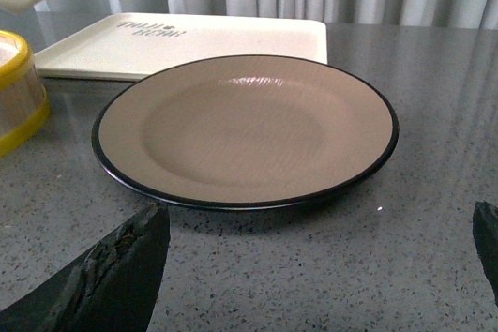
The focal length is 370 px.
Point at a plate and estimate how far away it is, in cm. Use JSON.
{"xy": [246, 128], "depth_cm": 33.1}
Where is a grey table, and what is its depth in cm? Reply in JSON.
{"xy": [452, 133], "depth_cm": 36.4}
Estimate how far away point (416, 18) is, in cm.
70.2
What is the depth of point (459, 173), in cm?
30.7
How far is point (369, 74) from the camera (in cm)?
49.3
